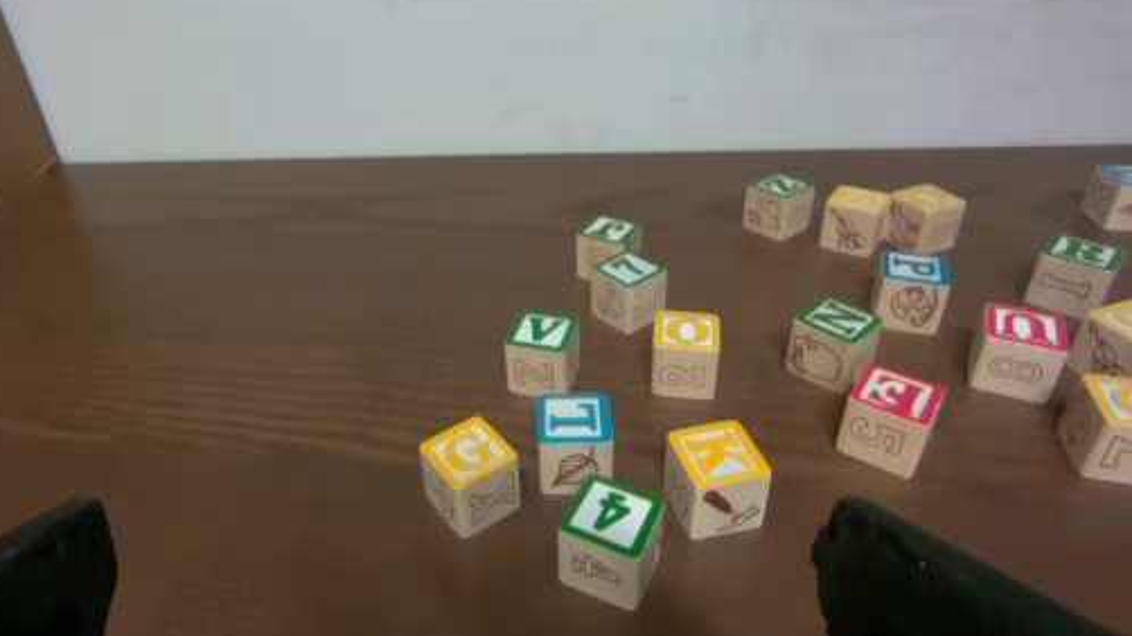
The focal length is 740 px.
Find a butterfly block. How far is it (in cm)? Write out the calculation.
Pixel: (715, 470)
Edges: (706, 424), (728, 532)
Span in pixels = sqrt((728 - 706)**2 + (532 - 424)**2) = 110 px
Actual span ~ 4.1 cm
Depth = focal length * actual span / span in pixels = 740 * 4.1 / 110 = 27.6 cm
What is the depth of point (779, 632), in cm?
24.9
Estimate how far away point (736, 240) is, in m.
0.469
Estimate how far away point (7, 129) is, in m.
0.655
